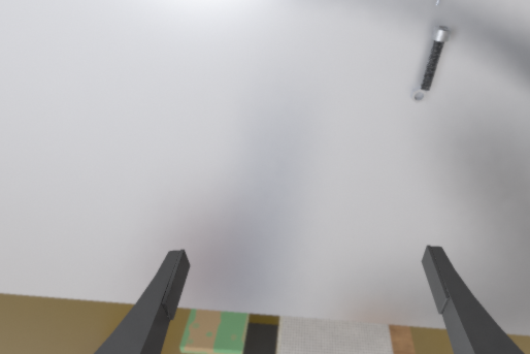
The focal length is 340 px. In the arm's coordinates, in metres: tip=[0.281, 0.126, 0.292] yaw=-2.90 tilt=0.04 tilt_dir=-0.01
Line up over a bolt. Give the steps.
Bolt: at (435, 53)
Going straight down, the gripper lands at: (313, 40)
Offset right in the image ~ 0.133 m
Offset up in the image ~ -0.009 m
Image right, in the arm's axes = (cos(yaw), sin(yaw)) = (cos(-2.90), sin(-2.90)) = (-0.971, -0.239)
Image up, in the arm's axes = (-sin(yaw), cos(yaw)) = (0.239, -0.971)
Move = offset right * image right + offset up * image up = 0.133 * (-0.971, -0.239) + (-0.009) * (0.239, -0.971) = (-0.131, -0.023) m
New position = tip + move = (0.281, 0.126) + (-0.131, -0.023) = (0.150, 0.103) m
Distance to move = sqrt((-0.131)**2 + (-0.023)**2) = 0.133 m
Lined up to begin with (within 0.02 m)? 0.133 >= 0.02, so no
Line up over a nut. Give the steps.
Nut: at (419, 98)
Going straight down, the gripper lands at: (313, 40)
Offset right in the image ~ 0.129 m
Offset up in the image ~ -0.066 m
Image right, in the arm's axes = (cos(yaw), sin(yaw)) = (cos(-2.90), sin(-2.90)) = (-0.971, -0.239)
Image up, in the arm's axes = (-sin(yaw), cos(yaw)) = (0.239, -0.971)
Move = offset right * image right + offset up * image up = 0.129 * (-0.971, -0.239) + (-0.066) * (0.239, -0.971) = (-0.141, 0.033) m
New position = tip + move = (0.281, 0.126) + (-0.141, 0.033) = (0.140, 0.159) m
Distance to move = sqrt((-0.141)**2 + 0.033**2) = 0.145 m
Lined up to begin with (within 0.02 m)? 0.145 >= 0.02, so no
